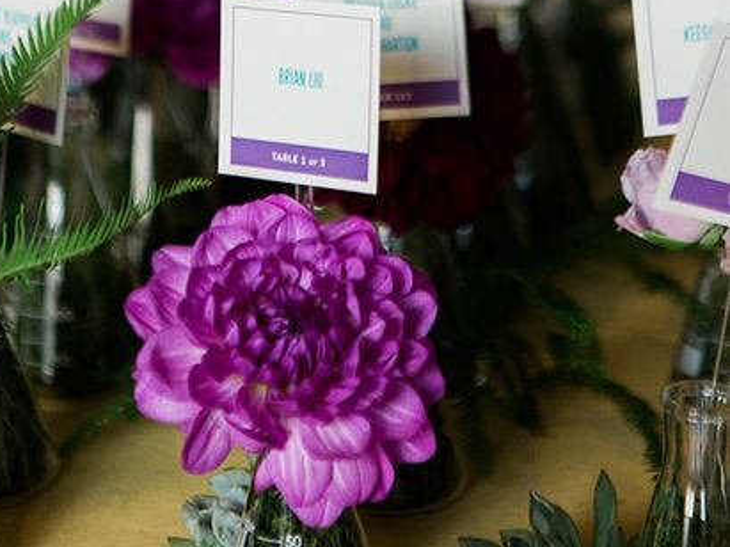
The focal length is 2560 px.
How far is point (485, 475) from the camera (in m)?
0.887
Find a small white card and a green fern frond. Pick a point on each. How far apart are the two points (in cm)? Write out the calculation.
Small white card: pixel (299, 91), depth ≈ 81.4 cm
Green fern frond: pixel (31, 251), depth ≈ 80.0 cm
Difference across the image ≈ 9.8 cm
Depth difference = 81.4 − 80.0 = 1.4 cm
Straight-line distance = √(difference across the image² + depth difference²) = √(9.8² + 1.4²) = 9.9 cm
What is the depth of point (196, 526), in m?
0.829
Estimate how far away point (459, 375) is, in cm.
88.3
